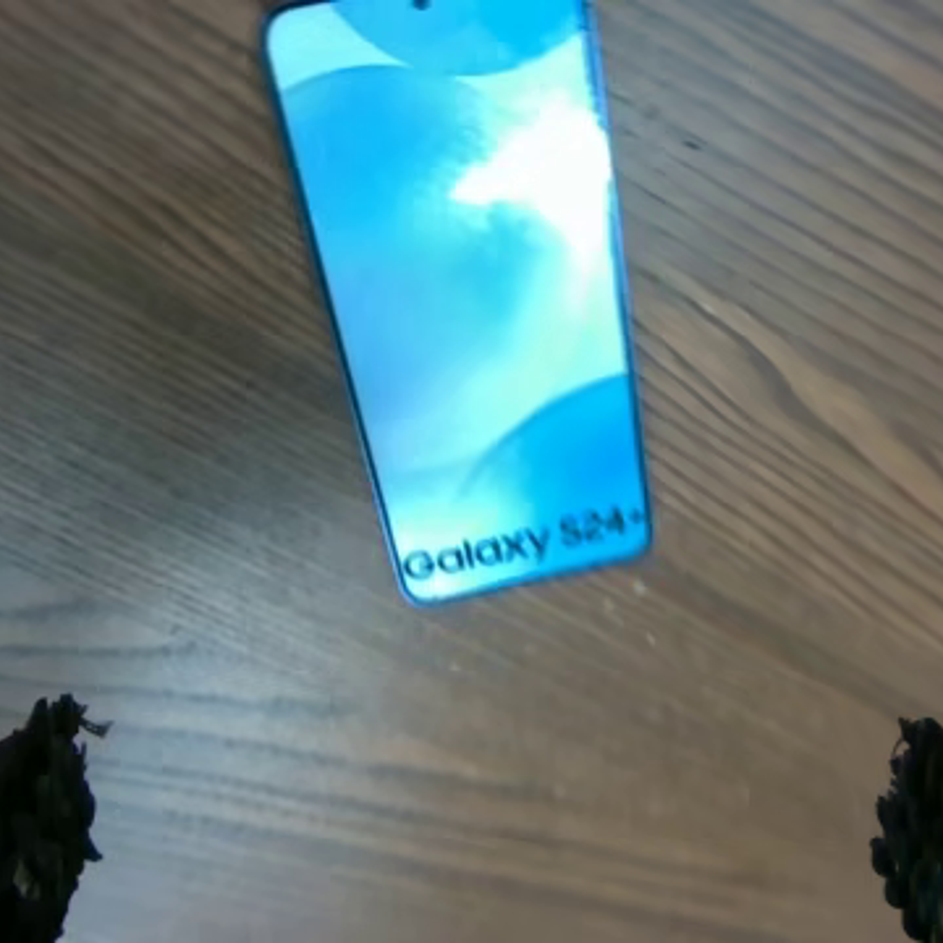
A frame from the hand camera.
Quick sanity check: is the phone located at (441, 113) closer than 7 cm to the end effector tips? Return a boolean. false
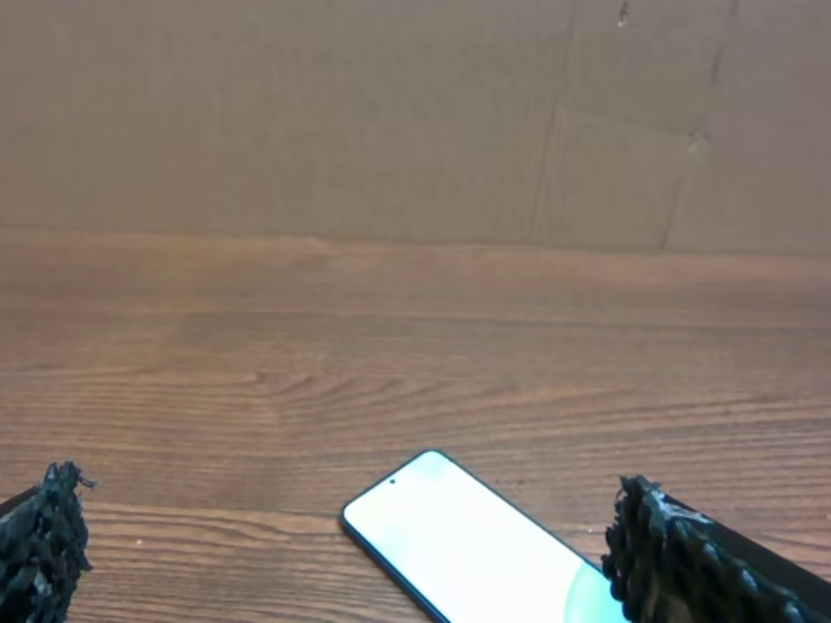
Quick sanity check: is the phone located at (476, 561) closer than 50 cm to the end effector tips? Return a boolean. true
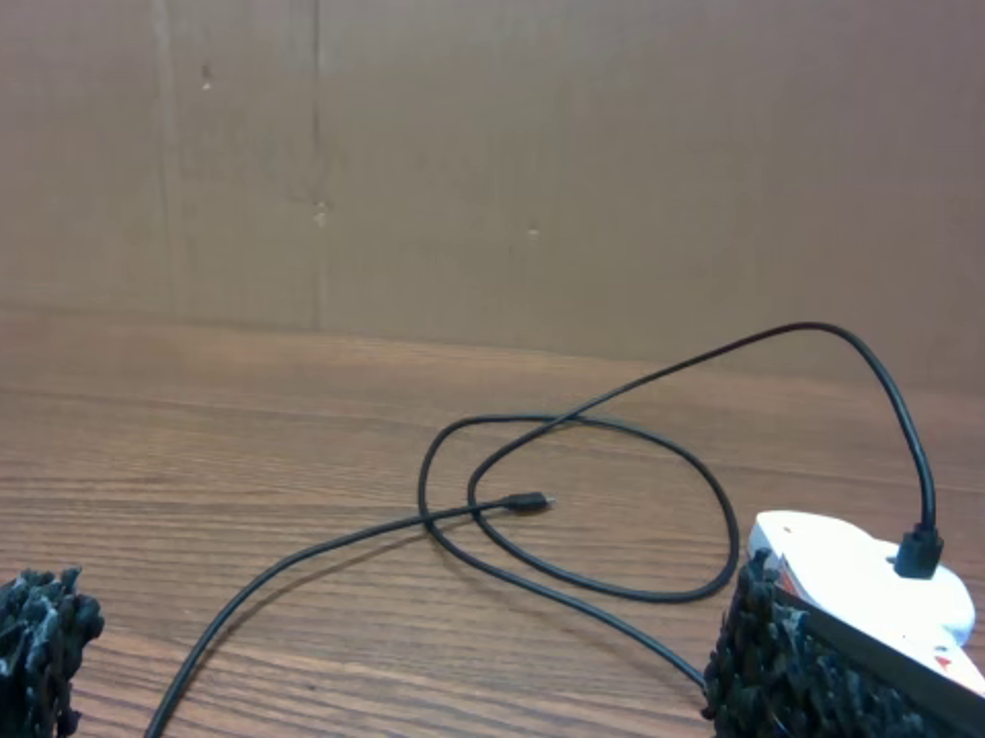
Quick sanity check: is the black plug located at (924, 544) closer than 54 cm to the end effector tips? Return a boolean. true
